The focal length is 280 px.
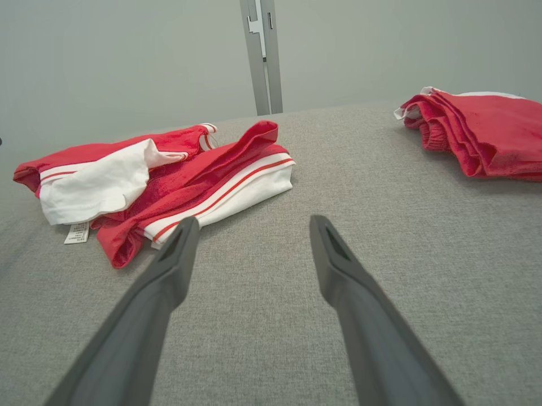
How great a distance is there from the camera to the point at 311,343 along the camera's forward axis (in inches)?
7.22

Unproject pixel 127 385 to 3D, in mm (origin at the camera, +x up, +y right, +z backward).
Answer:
(-37, -29, -53)

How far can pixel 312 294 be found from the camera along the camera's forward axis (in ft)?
0.67

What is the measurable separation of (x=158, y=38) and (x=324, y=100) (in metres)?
0.47

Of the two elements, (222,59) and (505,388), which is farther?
(222,59)

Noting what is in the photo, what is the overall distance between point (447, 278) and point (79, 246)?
1.043 feet

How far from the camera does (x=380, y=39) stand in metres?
0.70

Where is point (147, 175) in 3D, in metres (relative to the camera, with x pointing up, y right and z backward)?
(0.026, -0.114, -0.247)

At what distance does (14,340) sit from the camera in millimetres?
199

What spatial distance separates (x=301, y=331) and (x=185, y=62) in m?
0.75

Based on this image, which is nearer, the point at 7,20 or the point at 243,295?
the point at 243,295

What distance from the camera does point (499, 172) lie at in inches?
9.63

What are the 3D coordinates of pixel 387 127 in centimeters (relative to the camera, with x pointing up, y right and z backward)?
(10.0, 15.3, -38.3)

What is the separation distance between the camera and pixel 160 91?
0.76 metres

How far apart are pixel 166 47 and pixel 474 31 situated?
756 millimetres

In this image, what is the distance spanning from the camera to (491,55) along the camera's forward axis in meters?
0.72

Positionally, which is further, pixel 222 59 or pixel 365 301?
pixel 222 59

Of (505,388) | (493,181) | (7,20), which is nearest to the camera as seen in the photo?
(505,388)

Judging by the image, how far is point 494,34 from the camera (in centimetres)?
69.0

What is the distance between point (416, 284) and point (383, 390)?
16.7 centimetres

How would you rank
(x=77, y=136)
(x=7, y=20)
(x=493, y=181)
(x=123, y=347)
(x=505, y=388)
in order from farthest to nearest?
(x=77, y=136) → (x=7, y=20) → (x=493, y=181) → (x=505, y=388) → (x=123, y=347)

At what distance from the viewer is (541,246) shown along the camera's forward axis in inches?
8.58

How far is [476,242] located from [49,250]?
0.38 metres
